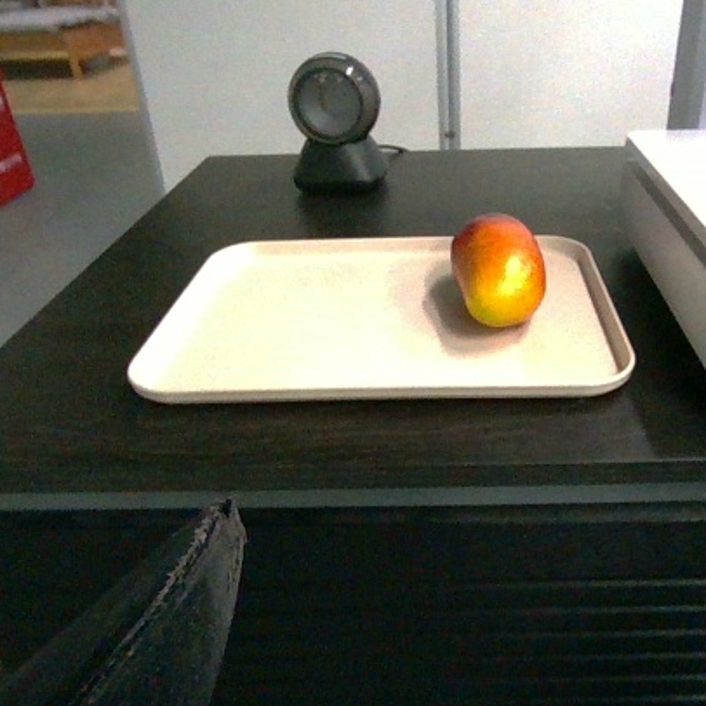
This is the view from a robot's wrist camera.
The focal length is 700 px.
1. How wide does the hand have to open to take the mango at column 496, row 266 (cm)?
5.9 cm, roughly.
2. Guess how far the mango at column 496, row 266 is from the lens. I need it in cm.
Depth: 44.2 cm.
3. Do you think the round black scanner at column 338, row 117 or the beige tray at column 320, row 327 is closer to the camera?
The beige tray is closer.
